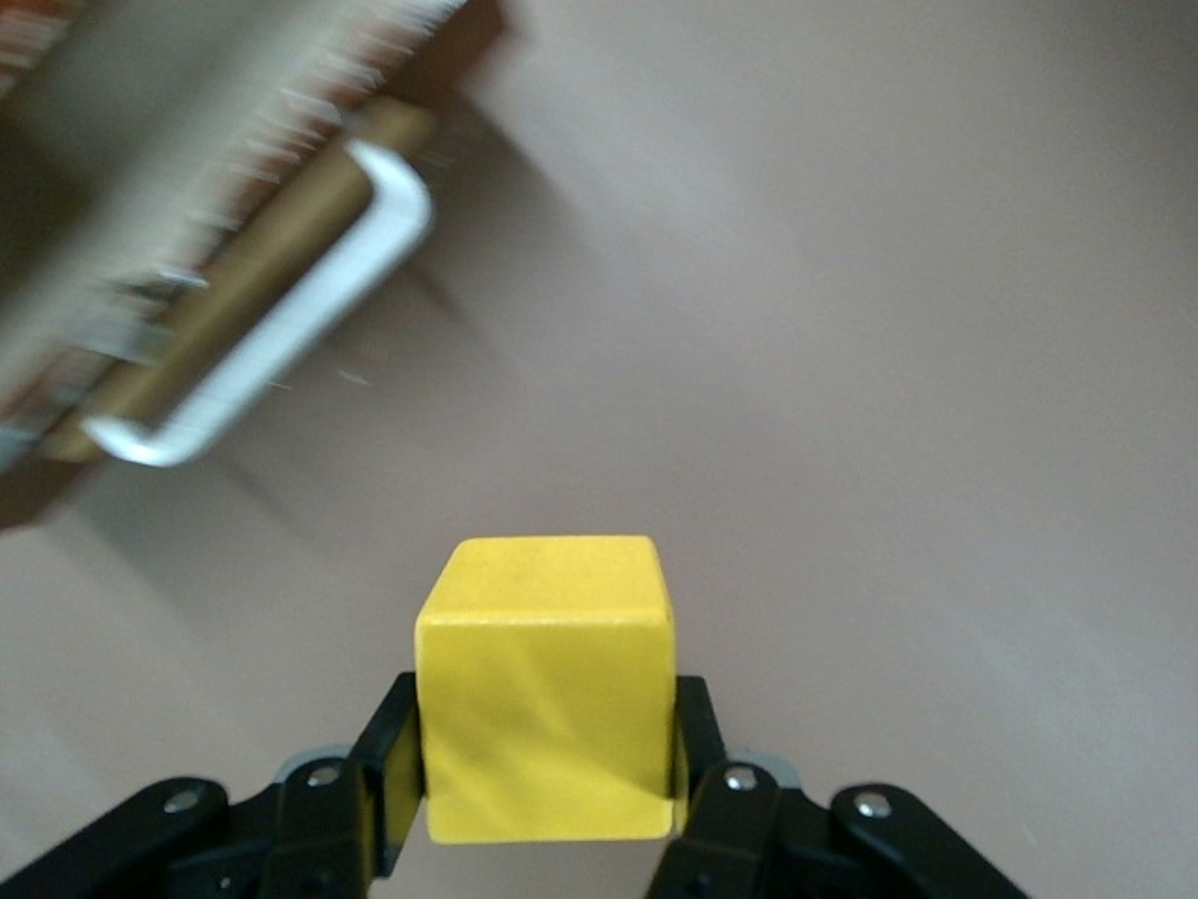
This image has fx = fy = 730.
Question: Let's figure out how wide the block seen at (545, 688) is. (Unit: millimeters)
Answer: Around 50 mm, I'd say.

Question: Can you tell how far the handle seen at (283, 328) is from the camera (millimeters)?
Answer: Approximately 294 mm.

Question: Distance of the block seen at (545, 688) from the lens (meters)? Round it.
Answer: The block seen at (545, 688) sits about 0.14 m away.

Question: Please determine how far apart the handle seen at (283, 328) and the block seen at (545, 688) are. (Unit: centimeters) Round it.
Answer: Looks like 22 cm.

